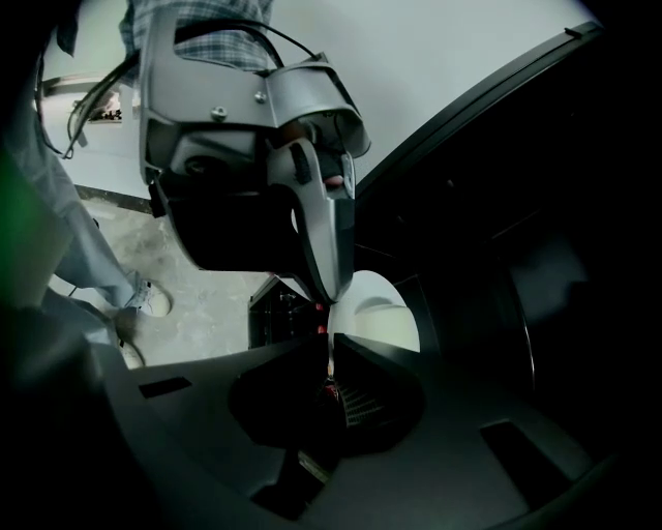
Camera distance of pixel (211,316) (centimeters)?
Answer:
44.8 cm.
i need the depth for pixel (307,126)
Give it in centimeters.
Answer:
8.5 cm.
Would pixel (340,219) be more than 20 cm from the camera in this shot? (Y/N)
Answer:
N.
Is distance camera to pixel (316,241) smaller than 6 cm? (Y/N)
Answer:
N.
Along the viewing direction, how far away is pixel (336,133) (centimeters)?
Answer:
9.7 cm.
